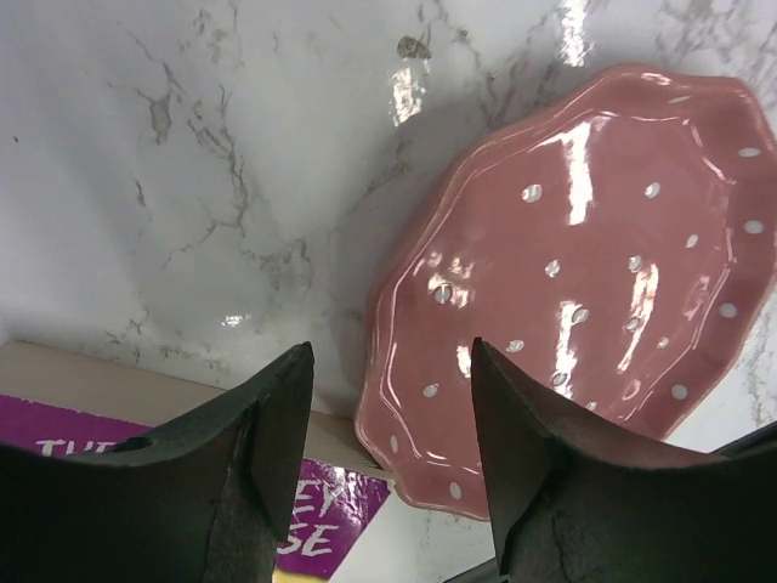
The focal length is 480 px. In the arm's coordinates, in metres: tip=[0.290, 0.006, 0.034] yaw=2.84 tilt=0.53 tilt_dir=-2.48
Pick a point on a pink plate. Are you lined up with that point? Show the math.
Pink plate: at (597, 239)
Going straight down, the gripper lands at: (380, 336)
Offset right in the picture ≈ 0.091 m
Offset up in the picture ≈ 0.020 m
Picture right, in the arm's axes = (cos(yaw), sin(yaw)) = (cos(2.84), sin(2.84)) = (-0.955, 0.297)
Picture up, in the arm's axes = (-sin(yaw), cos(yaw)) = (-0.297, -0.955)
Move = offset right * picture right + offset up * picture up = 0.091 * (-0.955, 0.297) + 0.020 * (-0.297, -0.955) = (-0.093, 0.008) m
Target = tip + move = (0.290, 0.006) + (-0.093, 0.008) = (0.197, 0.014) m
Distance to move = sqrt((-0.093)^2 + 0.008^2) = 0.093 m
Lined up (within 0.02 m)? 0.093 >= 0.02, so no
